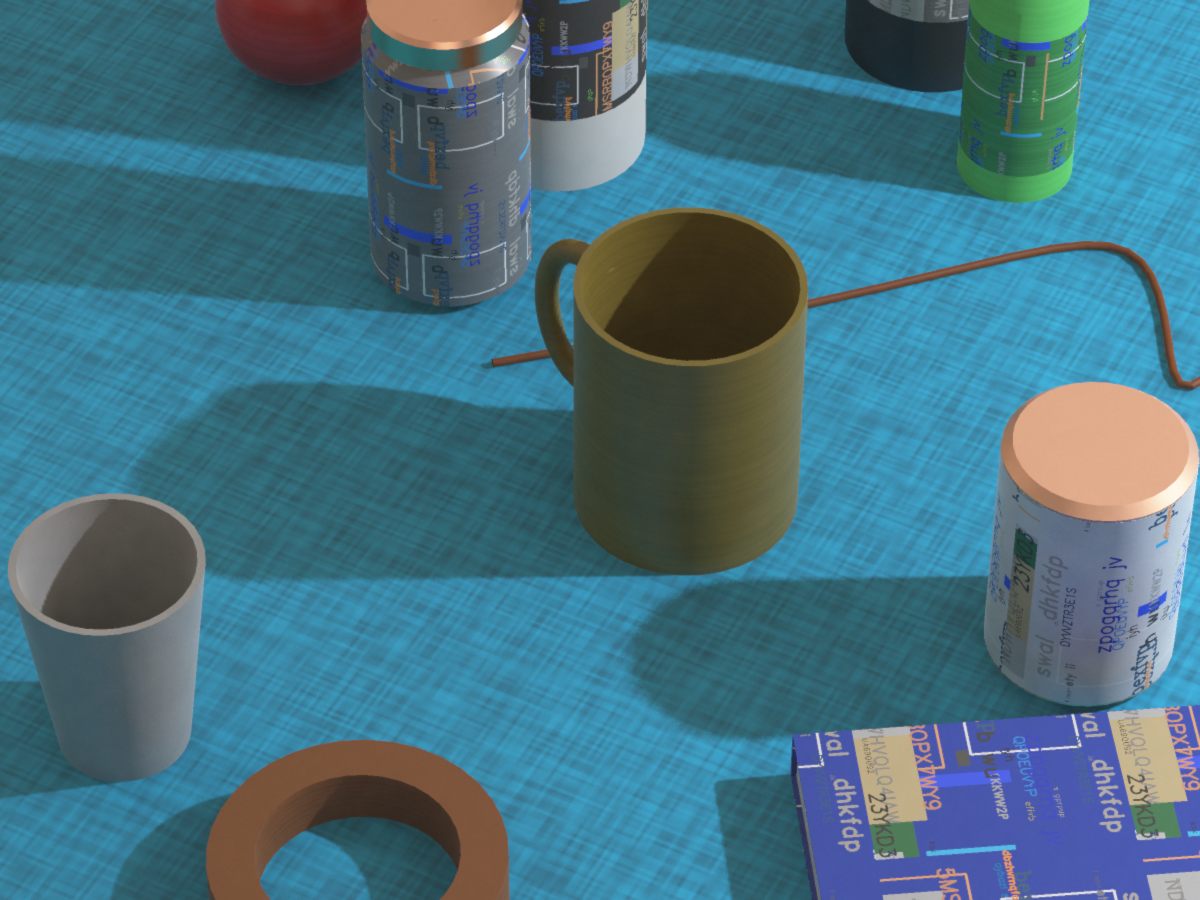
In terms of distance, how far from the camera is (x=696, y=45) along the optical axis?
79.38 inches

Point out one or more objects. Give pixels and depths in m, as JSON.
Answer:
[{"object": "mug", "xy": [680, 425], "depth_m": 1.724}, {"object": "can", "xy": [1089, 542], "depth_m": 1.665}]

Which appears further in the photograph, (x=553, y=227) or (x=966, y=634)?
(x=553, y=227)

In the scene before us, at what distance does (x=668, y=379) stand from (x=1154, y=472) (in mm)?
188

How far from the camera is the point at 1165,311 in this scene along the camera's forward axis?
1887 mm

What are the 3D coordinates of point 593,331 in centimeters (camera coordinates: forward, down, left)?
(171.6, -4.5, 0.2)

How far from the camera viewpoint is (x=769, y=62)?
200.8 cm

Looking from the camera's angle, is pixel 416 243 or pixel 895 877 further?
pixel 416 243

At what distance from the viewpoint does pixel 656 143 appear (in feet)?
6.46

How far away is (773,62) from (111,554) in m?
0.46

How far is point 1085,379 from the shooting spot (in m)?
1.86

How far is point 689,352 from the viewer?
181.7 centimetres

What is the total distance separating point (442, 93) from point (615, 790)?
0.979 feet

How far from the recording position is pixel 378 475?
182.2 cm

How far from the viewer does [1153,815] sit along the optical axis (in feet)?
5.46

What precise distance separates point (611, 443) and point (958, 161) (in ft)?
0.93

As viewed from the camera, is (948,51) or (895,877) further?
(948,51)

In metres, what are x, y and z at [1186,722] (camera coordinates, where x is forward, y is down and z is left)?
(1.696, 0.103, -0.222)
